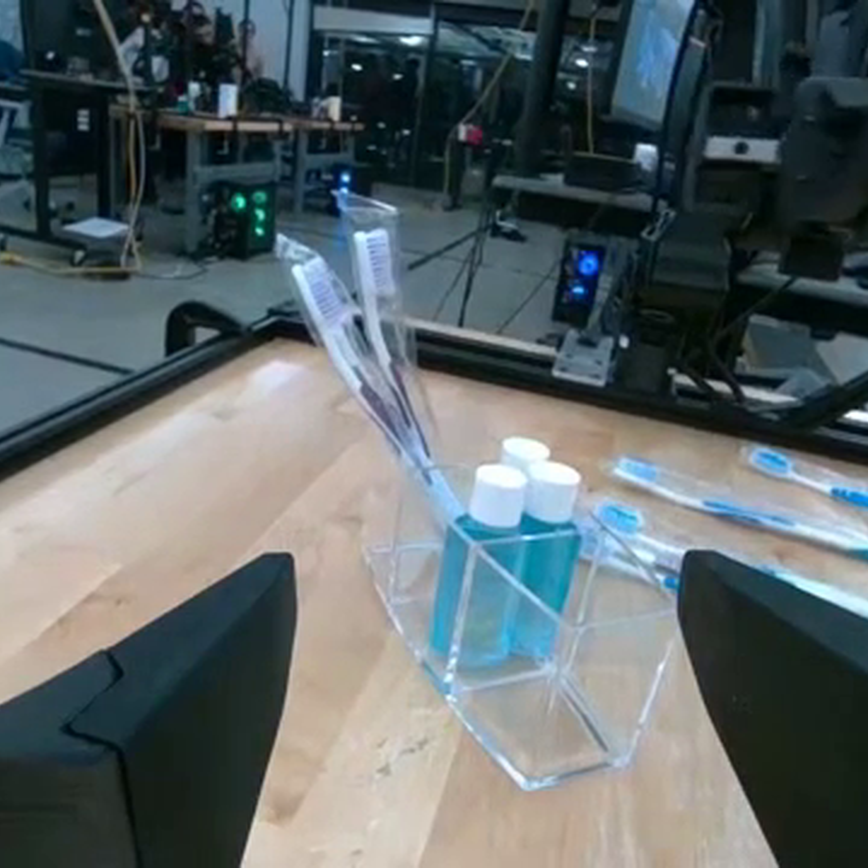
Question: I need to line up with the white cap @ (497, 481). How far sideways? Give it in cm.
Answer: I'd say 2.6 cm right.

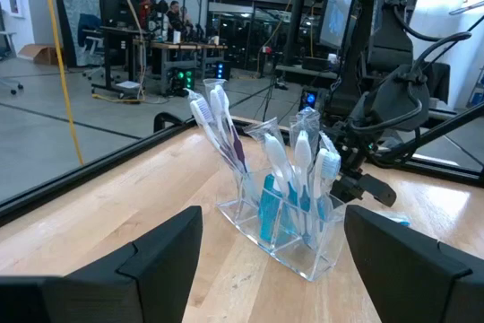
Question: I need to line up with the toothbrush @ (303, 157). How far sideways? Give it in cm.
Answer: I'd say 5.3 cm right.

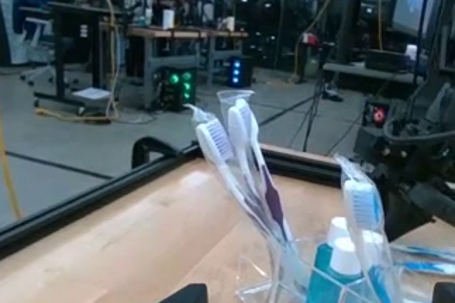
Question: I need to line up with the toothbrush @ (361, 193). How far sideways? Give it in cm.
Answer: I'd say 4.1 cm right.

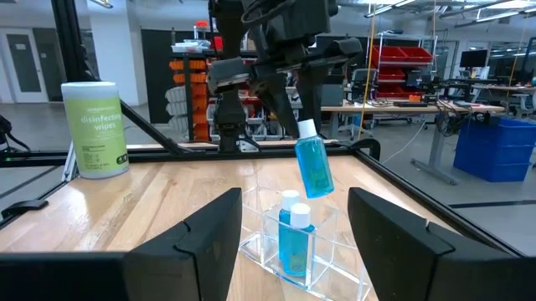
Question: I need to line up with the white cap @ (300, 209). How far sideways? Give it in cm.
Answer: I'd say 2.4 cm right.

